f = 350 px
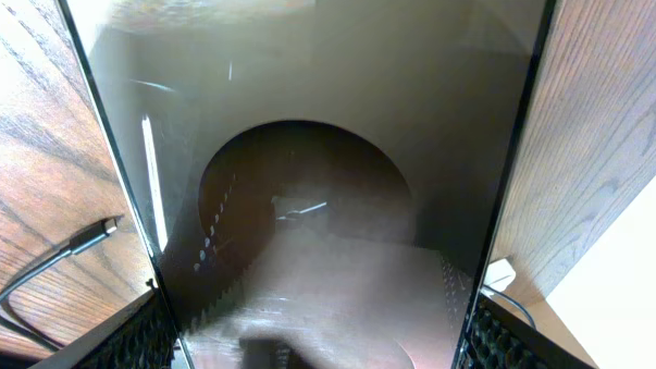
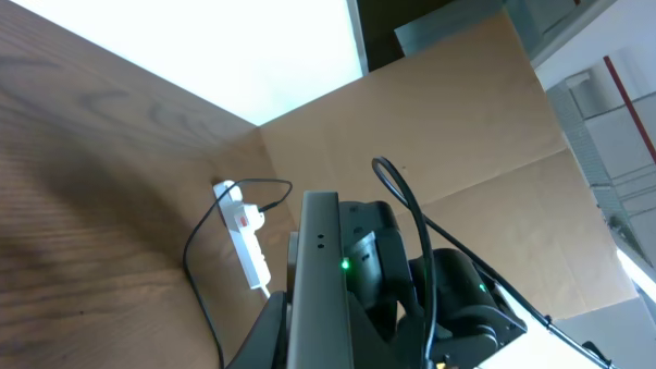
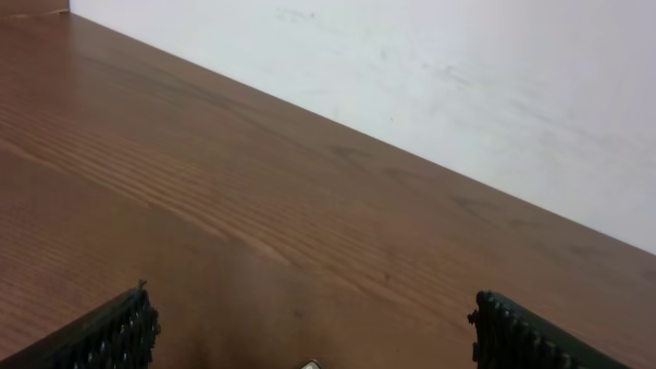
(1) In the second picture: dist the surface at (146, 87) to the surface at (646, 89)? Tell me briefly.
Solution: Straight line: 3.989m.
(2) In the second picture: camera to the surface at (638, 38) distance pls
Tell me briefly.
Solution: 2.959m or so.
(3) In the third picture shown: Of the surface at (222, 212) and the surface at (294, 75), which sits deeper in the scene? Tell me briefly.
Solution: My answer is the surface at (294, 75).
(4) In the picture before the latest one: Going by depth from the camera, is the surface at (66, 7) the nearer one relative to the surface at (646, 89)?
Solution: yes
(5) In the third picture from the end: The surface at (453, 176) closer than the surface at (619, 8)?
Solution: yes
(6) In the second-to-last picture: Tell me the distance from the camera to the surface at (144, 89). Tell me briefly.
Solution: Depth: 0.561m.
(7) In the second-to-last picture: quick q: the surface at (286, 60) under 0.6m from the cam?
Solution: no
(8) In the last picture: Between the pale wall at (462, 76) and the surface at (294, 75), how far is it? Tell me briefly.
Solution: About 0.267m.
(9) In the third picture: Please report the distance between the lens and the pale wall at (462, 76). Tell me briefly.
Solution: It's about 0.544m away.
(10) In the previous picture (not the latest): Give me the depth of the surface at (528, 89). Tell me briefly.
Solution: Estimated at 0.961m.
